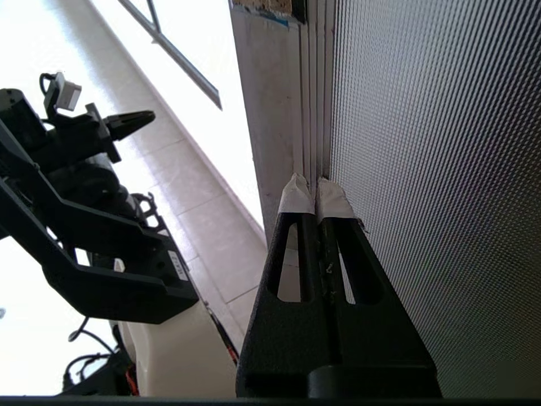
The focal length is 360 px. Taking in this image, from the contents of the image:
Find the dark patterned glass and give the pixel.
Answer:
[483, 197]

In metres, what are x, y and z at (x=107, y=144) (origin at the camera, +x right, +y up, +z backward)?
(-0.265, 0.096, -0.599)

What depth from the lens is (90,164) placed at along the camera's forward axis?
0.61 meters

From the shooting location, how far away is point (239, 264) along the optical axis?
170.7 cm

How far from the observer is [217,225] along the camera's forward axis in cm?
188.4

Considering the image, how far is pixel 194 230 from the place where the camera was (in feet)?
6.17

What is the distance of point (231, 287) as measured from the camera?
64.10 inches

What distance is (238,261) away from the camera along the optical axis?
1.72 metres

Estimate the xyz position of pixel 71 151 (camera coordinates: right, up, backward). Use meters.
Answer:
(-0.317, 0.082, -0.584)

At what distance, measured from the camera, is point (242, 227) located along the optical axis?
185.5 cm

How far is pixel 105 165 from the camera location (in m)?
0.62

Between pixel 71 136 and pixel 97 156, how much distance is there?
0.06 meters
